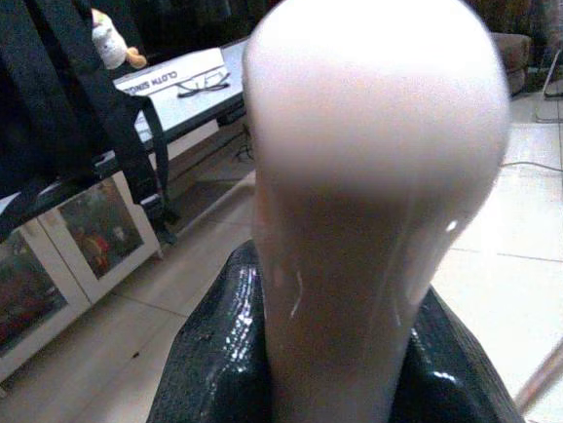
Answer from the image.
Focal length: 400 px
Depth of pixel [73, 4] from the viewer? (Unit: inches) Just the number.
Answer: 18.8
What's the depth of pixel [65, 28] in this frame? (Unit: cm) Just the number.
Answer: 46.7
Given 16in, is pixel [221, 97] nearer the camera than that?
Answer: no
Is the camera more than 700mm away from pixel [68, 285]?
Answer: yes
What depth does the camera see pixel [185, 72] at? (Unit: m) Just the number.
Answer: 1.080
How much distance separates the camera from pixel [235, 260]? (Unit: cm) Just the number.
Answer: 7.5
